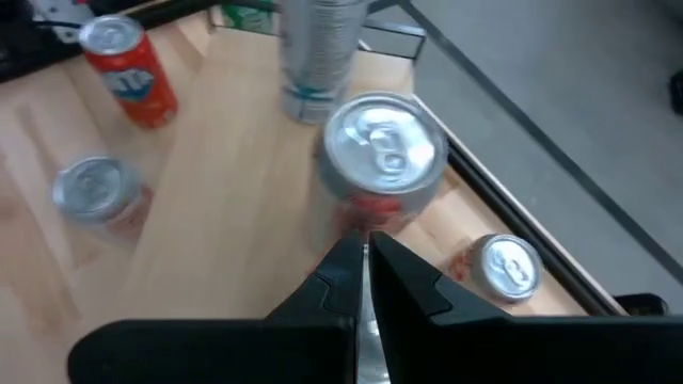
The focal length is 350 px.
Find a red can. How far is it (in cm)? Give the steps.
Pixel: (120, 52)
Edges: (107, 87), (155, 52)
Size in the image = √((155 - 107)² + (87 - 52)²) = 59 px
True size ≈ 6.2 cm
Distance from the camera = focal length × true size / size in the image = 350 × 6.2 / 59 = 36.8 cm
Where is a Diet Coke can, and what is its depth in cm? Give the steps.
Pixel: (100, 195)
Edges: (88, 226), (120, 162)
Size in the image = √((120 - 88)² + (226 - 162)²) = 72 px
True size ≈ 5.7 cm
Distance from the camera = focal length × true size / size in the image = 350 × 5.7 / 72 = 27.7 cm
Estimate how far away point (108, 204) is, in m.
0.275
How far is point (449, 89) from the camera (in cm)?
166.5
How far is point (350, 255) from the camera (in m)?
0.085
